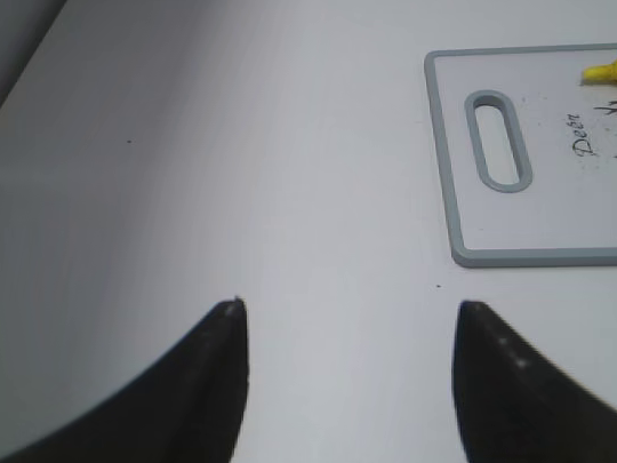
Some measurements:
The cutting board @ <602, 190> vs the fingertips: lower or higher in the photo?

Higher.

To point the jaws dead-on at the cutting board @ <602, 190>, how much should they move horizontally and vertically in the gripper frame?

0.189 metres right, 0.070 metres down.

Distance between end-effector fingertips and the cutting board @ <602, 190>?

0.352 metres.

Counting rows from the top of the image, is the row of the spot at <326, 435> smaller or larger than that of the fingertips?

Larger.

